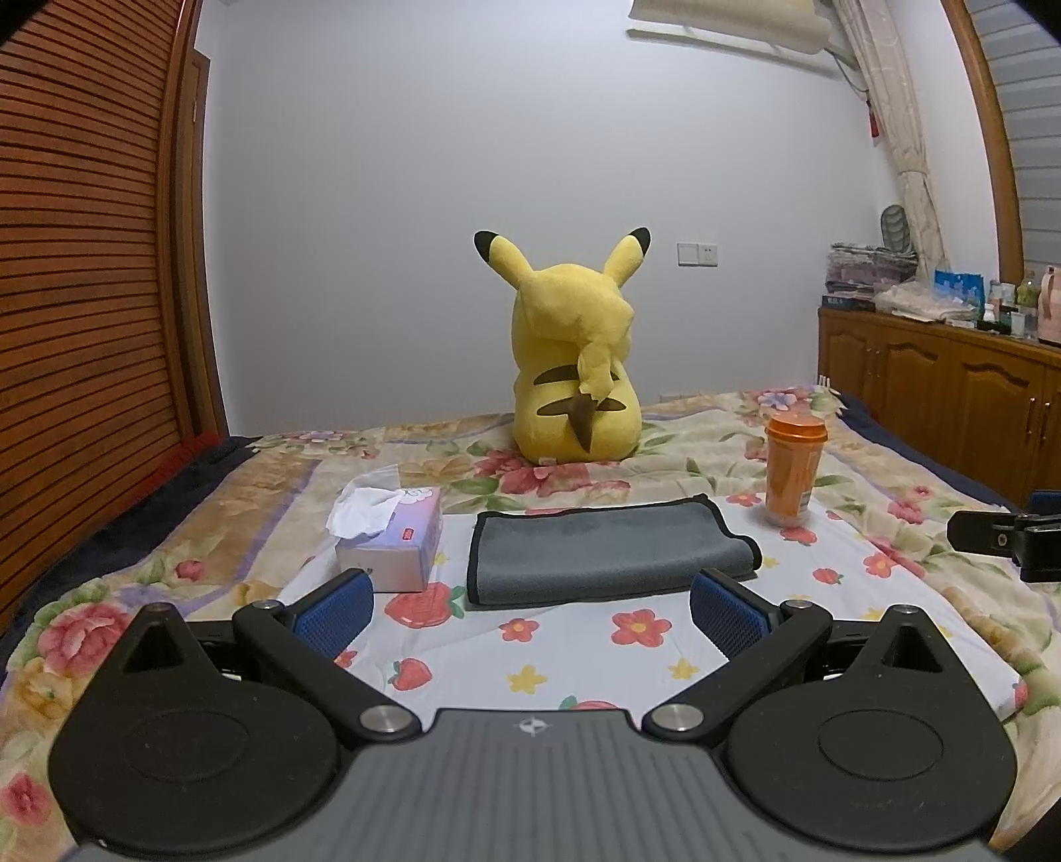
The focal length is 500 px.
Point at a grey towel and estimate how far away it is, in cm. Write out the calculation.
Pixel: (607, 548)
Edge pixels: (468, 563), (754, 539)
Apparent span = √((754 − 468)² + (563 − 539)²) = 287 px
Real span ≈ 30.3 cm
Distance from the camera = focal length × real span / apparent span = 500 × 30.3 / 287 = 52.8 cm
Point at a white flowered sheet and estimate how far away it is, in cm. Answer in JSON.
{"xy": [577, 644], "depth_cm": 40.0}
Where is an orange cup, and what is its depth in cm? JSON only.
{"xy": [793, 468], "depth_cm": 54.0}
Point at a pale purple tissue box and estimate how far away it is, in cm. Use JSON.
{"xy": [392, 541], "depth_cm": 47.3}
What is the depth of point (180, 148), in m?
0.66
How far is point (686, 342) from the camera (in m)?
1.86
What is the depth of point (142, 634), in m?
0.07
